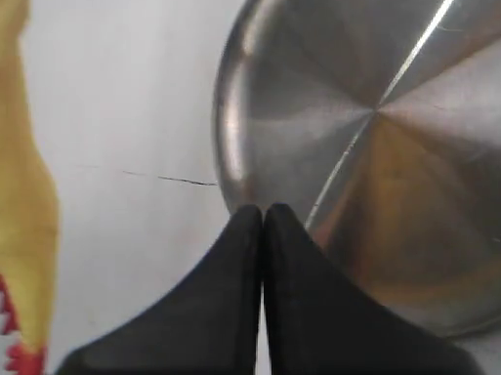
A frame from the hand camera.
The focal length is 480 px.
Would the steel plate at (391,98) mostly fit inside a crop of the image's right half? yes
To back off from the chicken at (0,202), should the gripper head left or right in the camera's view? right
